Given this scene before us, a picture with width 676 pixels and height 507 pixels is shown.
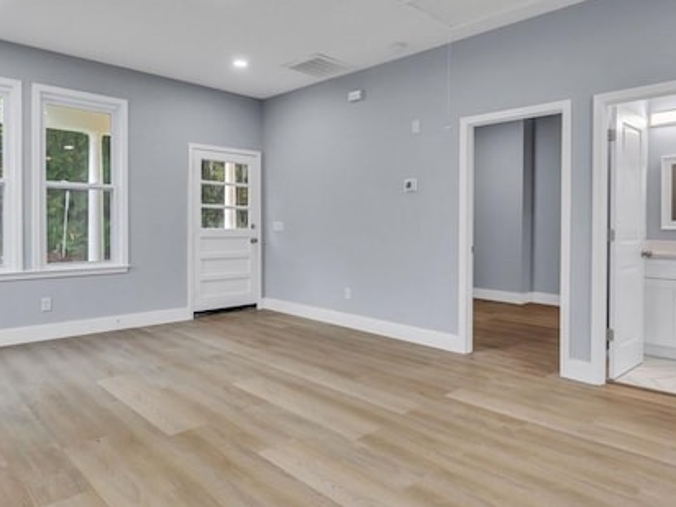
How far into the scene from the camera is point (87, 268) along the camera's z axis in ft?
16.2

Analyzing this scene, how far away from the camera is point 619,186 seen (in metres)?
3.64

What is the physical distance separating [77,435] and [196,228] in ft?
11.2

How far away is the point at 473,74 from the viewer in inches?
165

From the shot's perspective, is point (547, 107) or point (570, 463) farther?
point (547, 107)

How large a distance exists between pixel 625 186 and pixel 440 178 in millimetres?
1510

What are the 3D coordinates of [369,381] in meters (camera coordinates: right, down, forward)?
(0.24, 0.95, 3.62)

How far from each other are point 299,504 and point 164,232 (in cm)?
416

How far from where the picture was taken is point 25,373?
3.70 m

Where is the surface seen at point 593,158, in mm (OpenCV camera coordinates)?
(1892, -713, 3525)

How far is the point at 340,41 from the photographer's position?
171 inches

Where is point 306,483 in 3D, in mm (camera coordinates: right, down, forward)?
(-148, 1041, 2227)

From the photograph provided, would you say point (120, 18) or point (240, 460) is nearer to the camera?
point (240, 460)

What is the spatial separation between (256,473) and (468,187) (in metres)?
3.08

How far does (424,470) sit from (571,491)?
2.10 feet

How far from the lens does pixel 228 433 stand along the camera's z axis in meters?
2.72

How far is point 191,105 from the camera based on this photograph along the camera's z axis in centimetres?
568

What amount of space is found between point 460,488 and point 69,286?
4279mm

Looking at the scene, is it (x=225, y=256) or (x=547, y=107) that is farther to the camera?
(x=225, y=256)

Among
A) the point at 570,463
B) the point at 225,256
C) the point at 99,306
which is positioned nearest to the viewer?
the point at 570,463

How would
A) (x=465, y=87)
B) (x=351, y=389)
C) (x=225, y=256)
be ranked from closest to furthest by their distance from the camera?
(x=351, y=389), (x=465, y=87), (x=225, y=256)

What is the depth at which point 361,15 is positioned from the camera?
3.78 m

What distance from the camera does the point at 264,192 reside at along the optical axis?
649 centimetres
